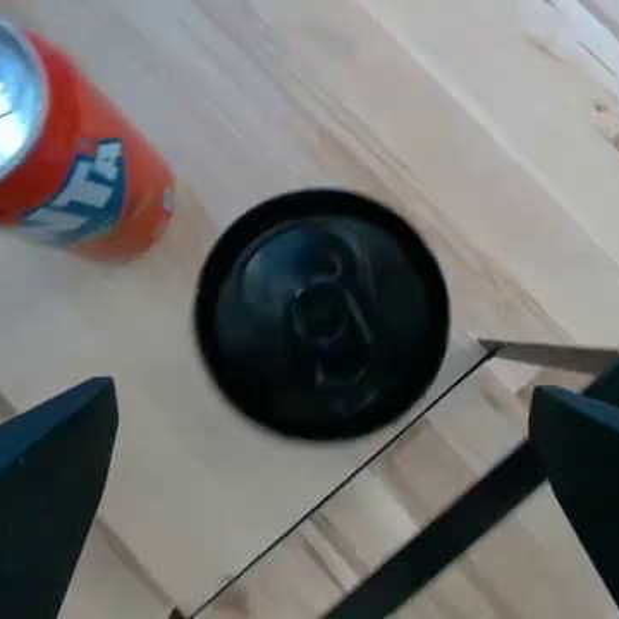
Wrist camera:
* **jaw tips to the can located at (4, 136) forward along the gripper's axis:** 7.9 centimeters
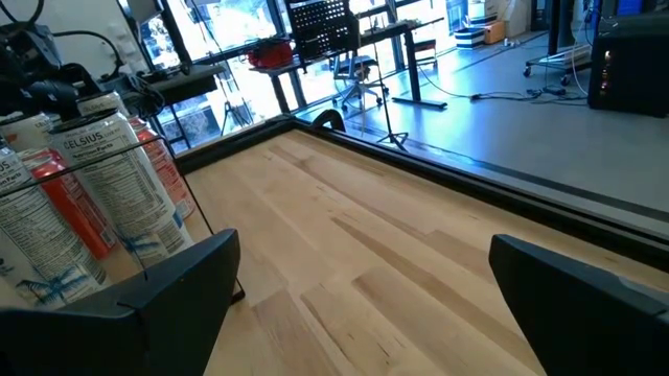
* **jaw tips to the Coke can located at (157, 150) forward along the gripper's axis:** 28.1 centimeters
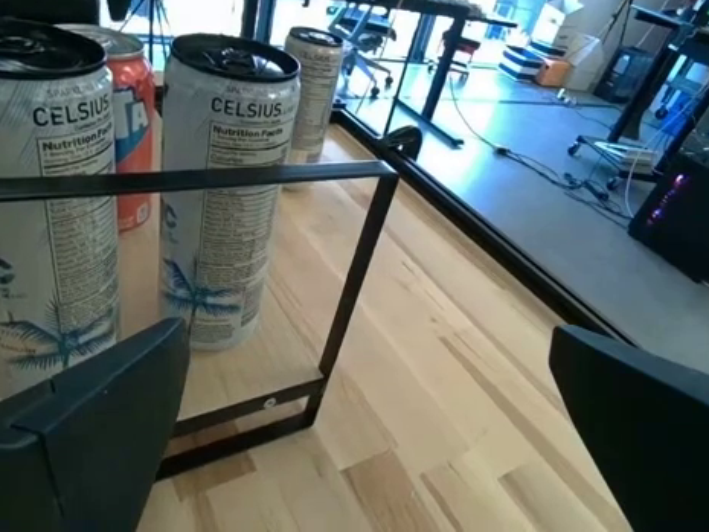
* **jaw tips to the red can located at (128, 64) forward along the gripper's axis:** 20.6 centimeters
